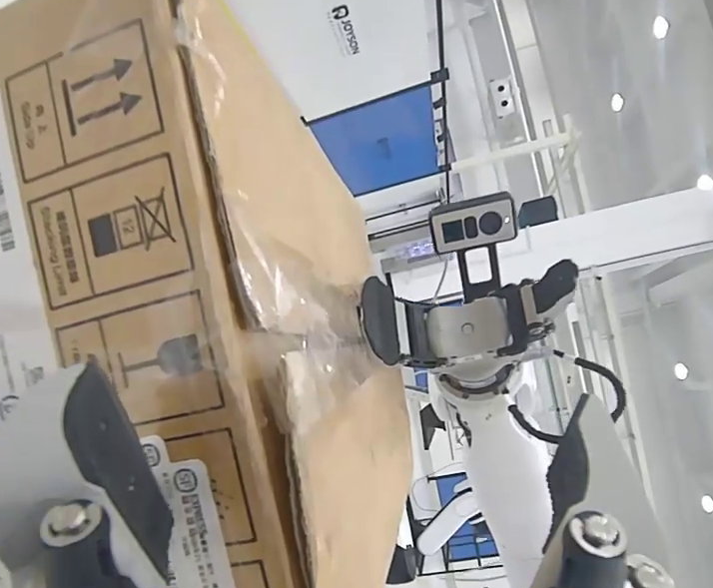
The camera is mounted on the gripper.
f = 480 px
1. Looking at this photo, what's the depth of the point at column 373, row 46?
About 2.89 m.
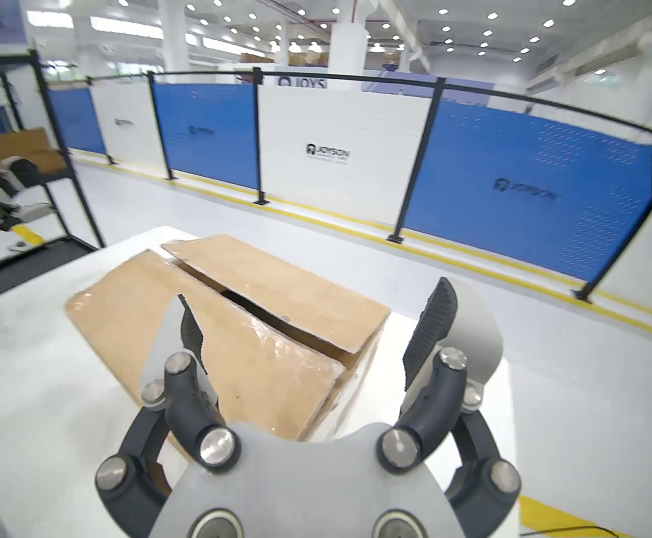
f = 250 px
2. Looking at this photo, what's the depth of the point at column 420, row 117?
About 1.66 m.
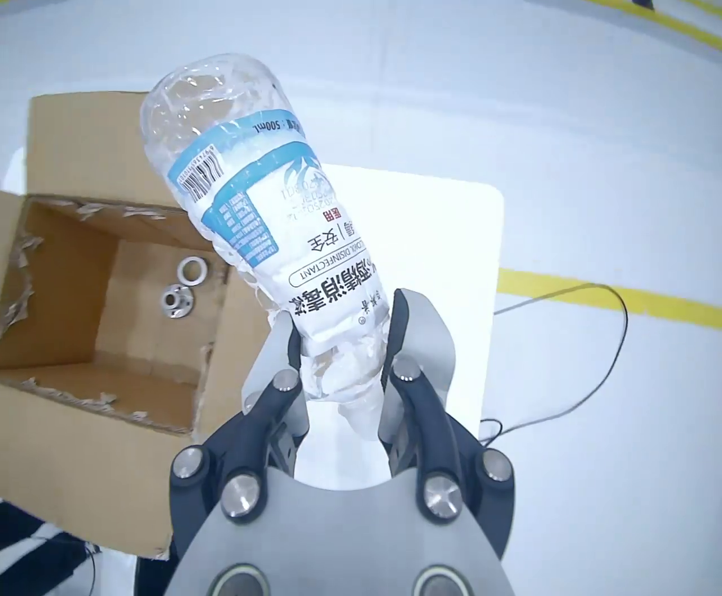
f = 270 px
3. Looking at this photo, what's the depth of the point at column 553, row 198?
About 1.07 m.
